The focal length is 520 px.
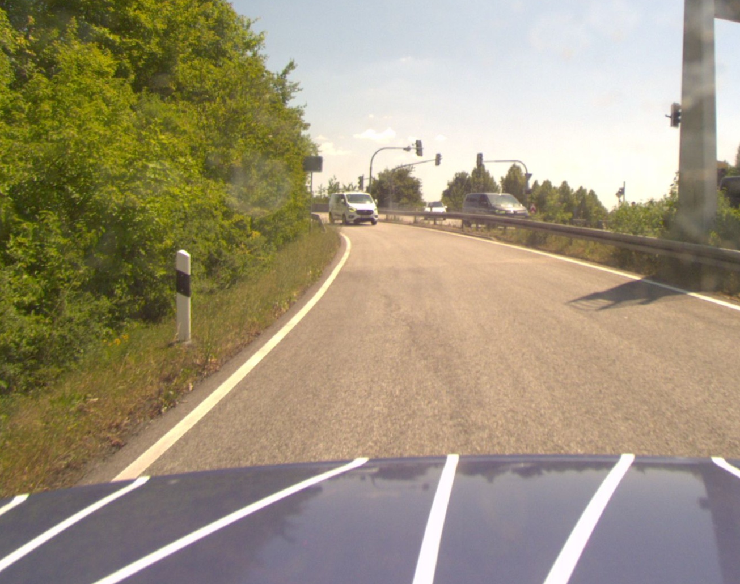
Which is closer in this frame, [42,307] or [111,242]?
[42,307]

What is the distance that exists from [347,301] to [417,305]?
48.7 inches

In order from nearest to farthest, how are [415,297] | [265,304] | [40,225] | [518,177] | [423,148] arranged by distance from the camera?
1. [40,225]
2. [265,304]
3. [415,297]
4. [423,148]
5. [518,177]

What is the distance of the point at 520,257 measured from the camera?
13.2 metres

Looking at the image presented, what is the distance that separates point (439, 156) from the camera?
182 ft

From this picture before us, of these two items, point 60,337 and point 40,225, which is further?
point 40,225

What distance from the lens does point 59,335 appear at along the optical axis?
538 centimetres

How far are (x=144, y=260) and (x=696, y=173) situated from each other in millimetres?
9573

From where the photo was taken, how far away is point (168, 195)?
21.7 feet

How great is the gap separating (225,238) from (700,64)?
32.5 ft

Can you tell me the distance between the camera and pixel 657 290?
8.11 meters

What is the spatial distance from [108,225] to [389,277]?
226 inches

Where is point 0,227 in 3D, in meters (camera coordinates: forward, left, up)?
(5.62, 3.47, 0.68)

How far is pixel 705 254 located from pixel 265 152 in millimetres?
9123

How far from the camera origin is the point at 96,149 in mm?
5881

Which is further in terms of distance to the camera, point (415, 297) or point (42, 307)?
point (415, 297)

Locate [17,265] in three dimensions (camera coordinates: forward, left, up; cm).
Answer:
(562, 328, 31)

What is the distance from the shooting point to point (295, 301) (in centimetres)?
916

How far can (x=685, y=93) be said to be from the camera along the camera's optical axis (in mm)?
9056

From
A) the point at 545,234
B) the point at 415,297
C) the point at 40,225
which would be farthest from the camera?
the point at 545,234

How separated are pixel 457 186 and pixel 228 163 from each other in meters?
63.3

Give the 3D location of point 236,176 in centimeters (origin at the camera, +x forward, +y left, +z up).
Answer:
(1129, 272, 249)

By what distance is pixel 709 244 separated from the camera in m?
8.94
